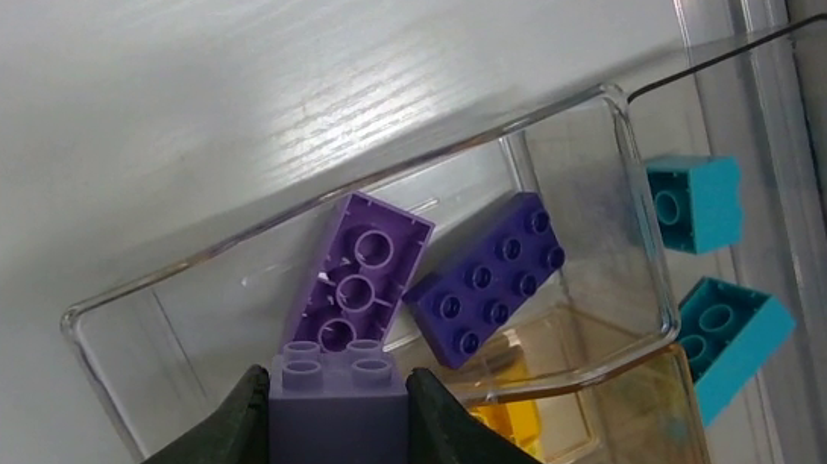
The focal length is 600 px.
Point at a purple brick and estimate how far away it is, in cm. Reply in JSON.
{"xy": [465, 299], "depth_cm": 20.4}
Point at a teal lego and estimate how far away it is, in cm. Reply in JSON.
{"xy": [733, 325], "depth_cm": 22.5}
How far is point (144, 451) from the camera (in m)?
0.225
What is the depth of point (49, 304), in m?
0.206
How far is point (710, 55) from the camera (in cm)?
23.7
